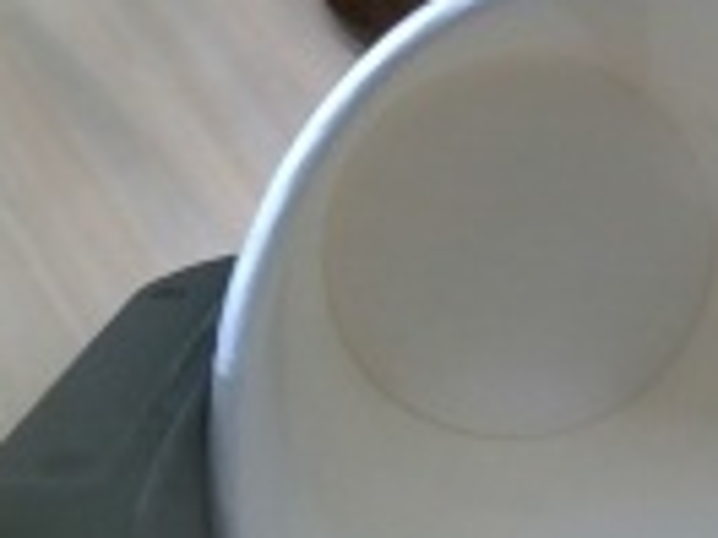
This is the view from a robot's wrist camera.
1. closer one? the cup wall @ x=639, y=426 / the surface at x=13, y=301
the cup wall @ x=639, y=426
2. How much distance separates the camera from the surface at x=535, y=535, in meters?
0.131 meters
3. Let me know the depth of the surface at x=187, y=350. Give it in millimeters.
86 millimeters
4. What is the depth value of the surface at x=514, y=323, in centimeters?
15.4 centimeters
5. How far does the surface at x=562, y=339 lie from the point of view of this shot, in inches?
6.1 inches
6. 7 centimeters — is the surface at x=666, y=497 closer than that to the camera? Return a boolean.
false
